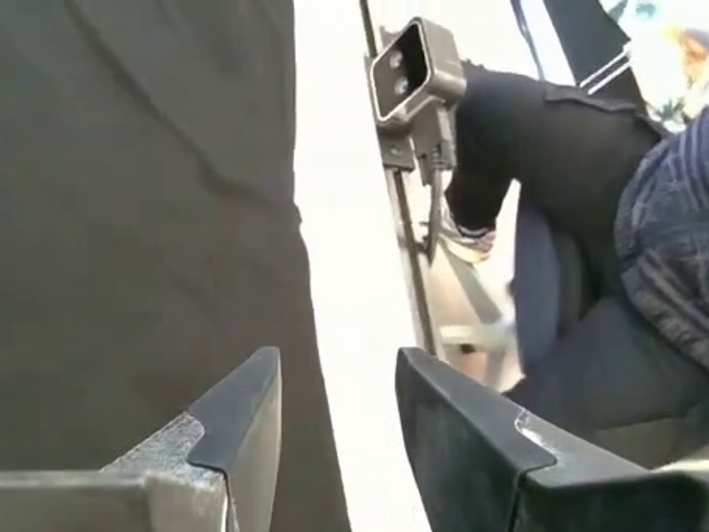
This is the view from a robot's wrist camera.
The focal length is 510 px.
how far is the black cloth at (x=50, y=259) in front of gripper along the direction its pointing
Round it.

9 cm

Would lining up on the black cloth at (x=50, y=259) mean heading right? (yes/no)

No

